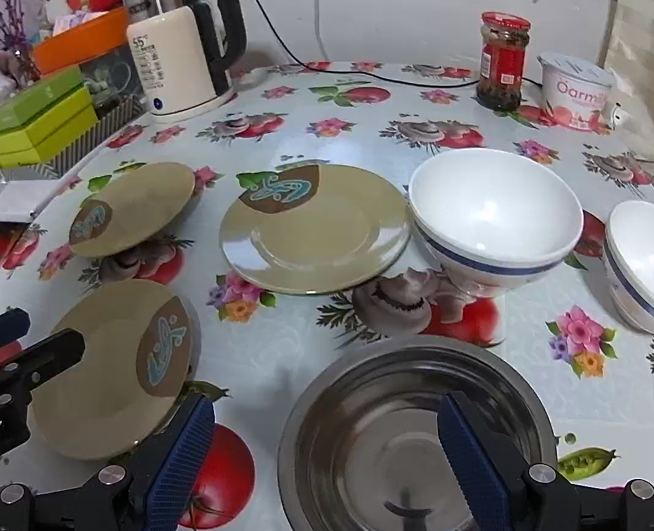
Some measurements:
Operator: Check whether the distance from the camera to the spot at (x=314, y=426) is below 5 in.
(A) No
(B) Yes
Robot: A
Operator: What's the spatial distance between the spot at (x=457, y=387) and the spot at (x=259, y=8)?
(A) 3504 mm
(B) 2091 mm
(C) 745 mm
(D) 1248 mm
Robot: C
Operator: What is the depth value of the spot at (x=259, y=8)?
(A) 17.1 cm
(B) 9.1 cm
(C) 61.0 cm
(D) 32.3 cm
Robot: C
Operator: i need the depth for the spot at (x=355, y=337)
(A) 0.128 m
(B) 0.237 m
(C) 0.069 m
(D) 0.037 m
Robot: B
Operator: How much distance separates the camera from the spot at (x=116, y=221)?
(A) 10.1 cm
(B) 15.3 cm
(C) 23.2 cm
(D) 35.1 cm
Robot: D
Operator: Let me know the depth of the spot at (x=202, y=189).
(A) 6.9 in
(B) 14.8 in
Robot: B
